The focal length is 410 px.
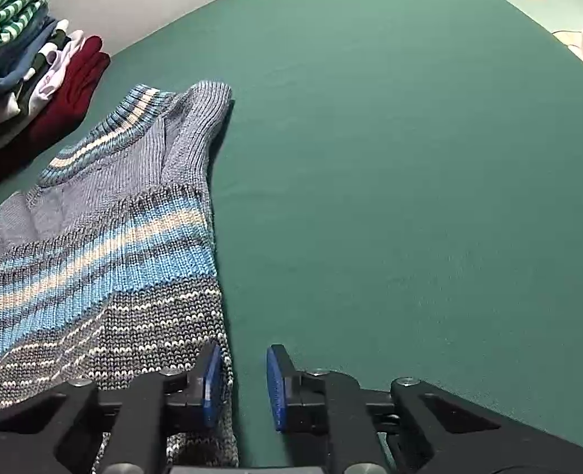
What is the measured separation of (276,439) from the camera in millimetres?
142

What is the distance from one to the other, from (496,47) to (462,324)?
0.661ft

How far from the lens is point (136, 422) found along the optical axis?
6.5 cm

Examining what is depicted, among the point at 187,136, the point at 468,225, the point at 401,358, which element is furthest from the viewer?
the point at 187,136

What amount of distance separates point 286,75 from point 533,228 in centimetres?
22.0

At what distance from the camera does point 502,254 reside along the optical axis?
15.8 cm

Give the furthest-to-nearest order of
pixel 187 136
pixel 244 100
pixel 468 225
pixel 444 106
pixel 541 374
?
pixel 244 100 → pixel 187 136 → pixel 444 106 → pixel 468 225 → pixel 541 374

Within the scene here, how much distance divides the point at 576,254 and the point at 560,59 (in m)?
0.151

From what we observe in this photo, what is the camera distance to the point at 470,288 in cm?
15.6

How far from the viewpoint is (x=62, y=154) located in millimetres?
361

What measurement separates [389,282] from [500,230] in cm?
5.5

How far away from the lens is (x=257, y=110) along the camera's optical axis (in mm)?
289

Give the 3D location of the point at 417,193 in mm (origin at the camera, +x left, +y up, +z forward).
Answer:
(-61, 21, 194)

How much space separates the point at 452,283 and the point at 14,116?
0.470m

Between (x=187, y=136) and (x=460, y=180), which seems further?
(x=187, y=136)

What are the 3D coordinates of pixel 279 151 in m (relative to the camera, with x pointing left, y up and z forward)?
(0.007, 0.053, 0.252)

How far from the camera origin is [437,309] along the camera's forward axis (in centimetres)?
15.6

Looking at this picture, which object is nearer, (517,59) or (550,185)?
(550,185)

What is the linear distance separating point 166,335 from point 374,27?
283 mm

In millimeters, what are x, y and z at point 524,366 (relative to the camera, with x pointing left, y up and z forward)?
(-87, -45, 129)

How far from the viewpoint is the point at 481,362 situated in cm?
13.7

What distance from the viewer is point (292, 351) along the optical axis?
169 millimetres

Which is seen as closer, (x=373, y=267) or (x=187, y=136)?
(x=373, y=267)
